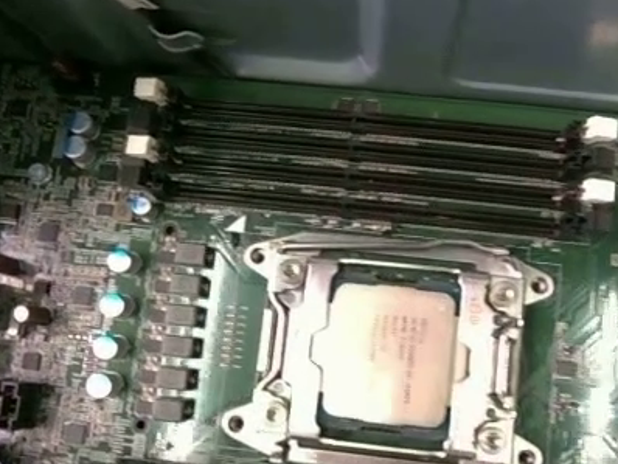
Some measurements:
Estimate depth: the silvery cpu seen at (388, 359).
In this image, the depth of the silvery cpu seen at (388, 359) is roughly 7.5in.
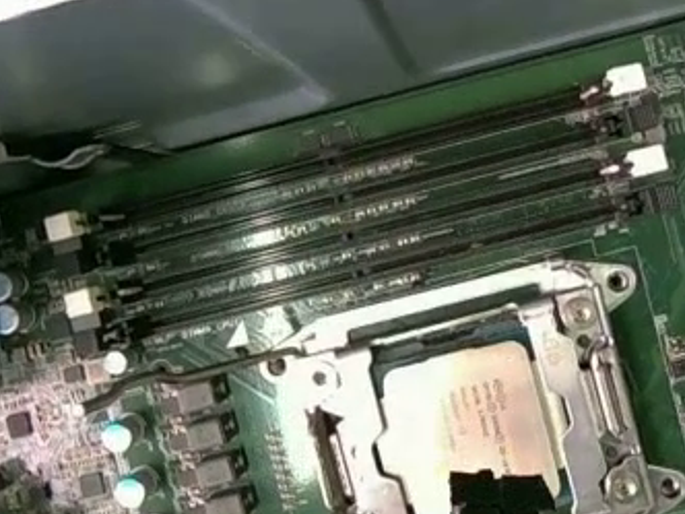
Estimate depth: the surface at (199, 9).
In this image, the depth of the surface at (199, 9) is roughly 5.0in.
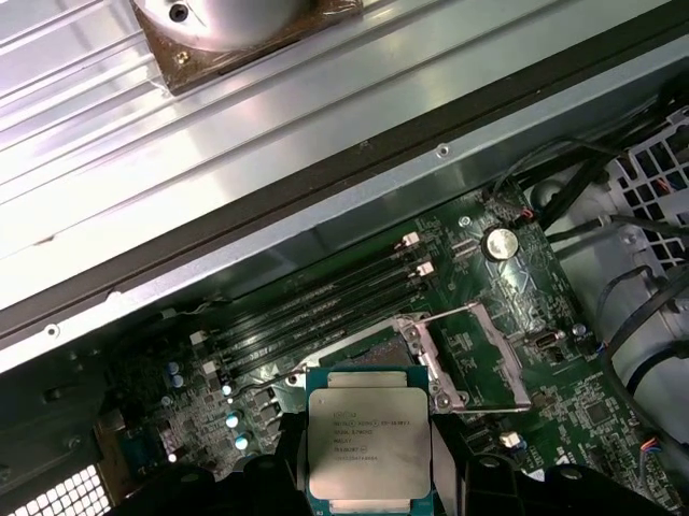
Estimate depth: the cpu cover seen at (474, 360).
In this image, the depth of the cpu cover seen at (474, 360) is roughly 10.8in.
